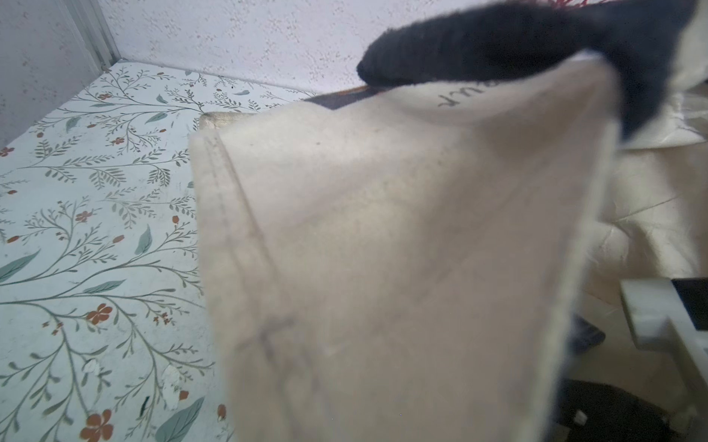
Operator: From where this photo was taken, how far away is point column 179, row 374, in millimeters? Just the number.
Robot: 177
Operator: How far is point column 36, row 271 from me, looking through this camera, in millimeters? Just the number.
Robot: 193
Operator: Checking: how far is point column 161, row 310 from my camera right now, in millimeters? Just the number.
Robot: 198
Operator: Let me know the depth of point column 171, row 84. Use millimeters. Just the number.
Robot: 382
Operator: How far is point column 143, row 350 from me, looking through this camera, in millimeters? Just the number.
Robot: 180
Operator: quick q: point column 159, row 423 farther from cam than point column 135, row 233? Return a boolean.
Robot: False
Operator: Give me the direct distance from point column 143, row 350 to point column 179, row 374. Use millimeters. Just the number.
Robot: 34
